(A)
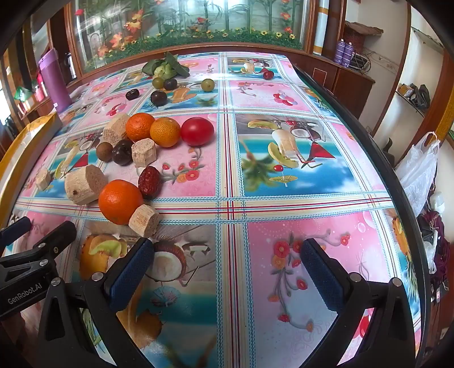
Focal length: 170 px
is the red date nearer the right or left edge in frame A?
left
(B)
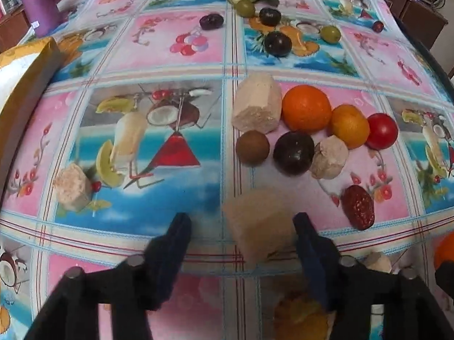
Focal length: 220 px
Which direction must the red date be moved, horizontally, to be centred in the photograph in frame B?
left
